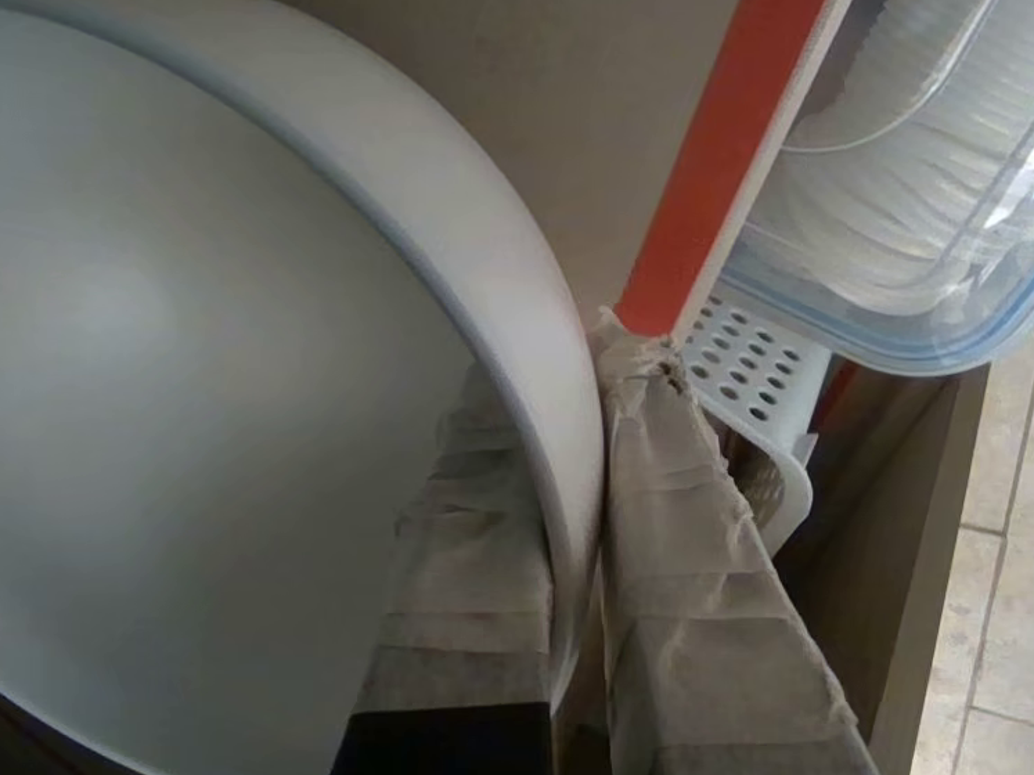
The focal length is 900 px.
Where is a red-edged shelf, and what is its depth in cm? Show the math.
Pixel: (738, 114)
Edge pixels: (700, 97), (786, 131)
Size in pixels = sqrt((786 - 700)**2 + (131 - 97)**2) = 92 px
Real size ~ 1.2 cm
Depth = focal length * real size / size in pixels = 900 * 1.2 / 92 = 11.7 cm
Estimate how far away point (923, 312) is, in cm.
31.4
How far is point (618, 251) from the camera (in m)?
0.133
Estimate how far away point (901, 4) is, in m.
0.283
